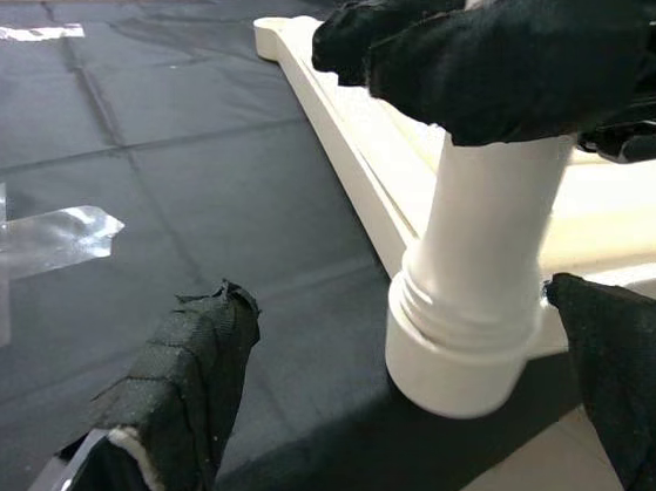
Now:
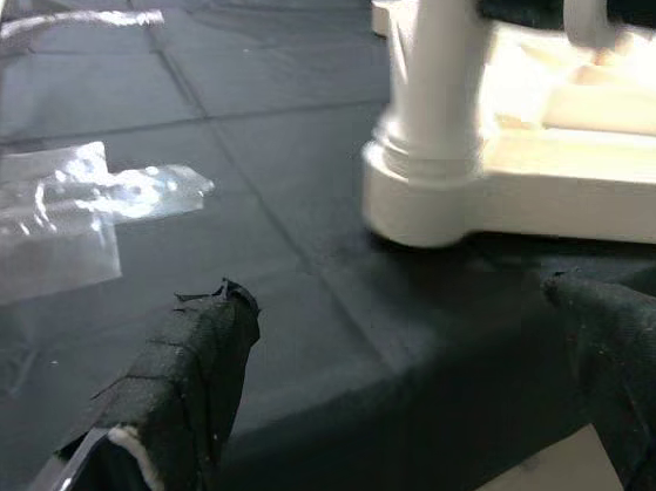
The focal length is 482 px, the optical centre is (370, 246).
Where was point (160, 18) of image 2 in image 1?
[80, 33]
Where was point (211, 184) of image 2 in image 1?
[122, 226]
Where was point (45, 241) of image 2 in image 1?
out of view
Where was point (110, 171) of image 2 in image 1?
[10, 217]
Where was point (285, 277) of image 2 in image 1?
hidden
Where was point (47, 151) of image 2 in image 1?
out of view
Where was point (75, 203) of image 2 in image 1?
out of view
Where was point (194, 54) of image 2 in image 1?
[116, 73]
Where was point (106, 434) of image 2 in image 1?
on the gripper
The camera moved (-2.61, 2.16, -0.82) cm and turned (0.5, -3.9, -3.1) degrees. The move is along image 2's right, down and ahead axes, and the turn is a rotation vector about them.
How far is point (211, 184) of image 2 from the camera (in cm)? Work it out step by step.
Match in image 1: (122, 226)
Lens distortion: small
Without the rotation = (122, 226) rotated by (-0.5, 3.9, 3.1) degrees = (163, 219)
Disparity in x = 163 - 211 = -48 px
Pixels from centre = 163 - 370 = -207 px
Depth = (focal length * move right - pixels from centre * move ahead) / disparity = (482 * (-2.61) - (-207) * (-0.82)) / (-48) = (-1258.02 - 169.74) / (-48) = -1427.76 / (-48) = 29.7 cm
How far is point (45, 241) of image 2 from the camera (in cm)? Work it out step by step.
Match in image 1: out of view, so can't triangulate
Depth: about 24.0 cm
